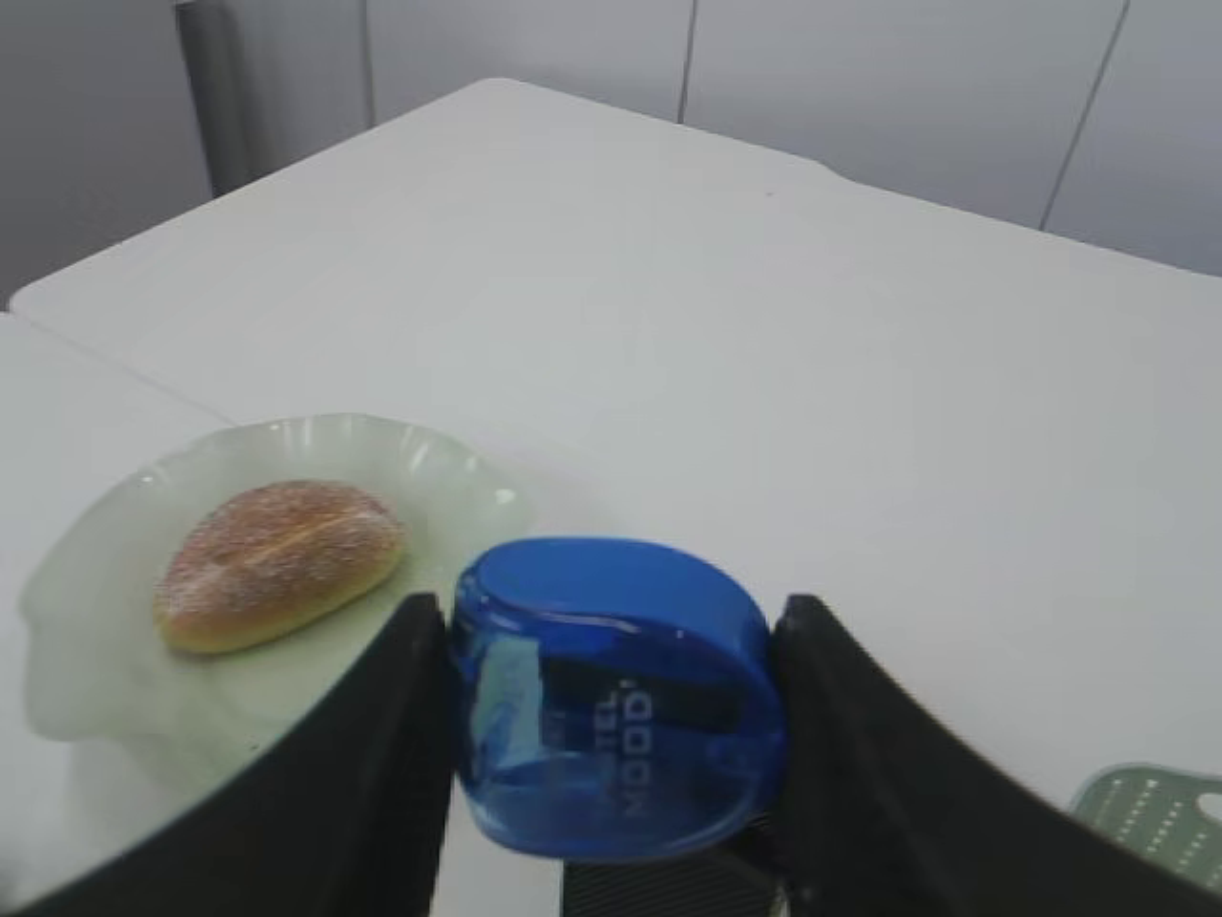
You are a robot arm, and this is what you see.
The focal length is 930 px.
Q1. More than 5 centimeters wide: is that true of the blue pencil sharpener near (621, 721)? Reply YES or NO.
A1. NO

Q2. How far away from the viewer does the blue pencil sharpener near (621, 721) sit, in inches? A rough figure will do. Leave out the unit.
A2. 4

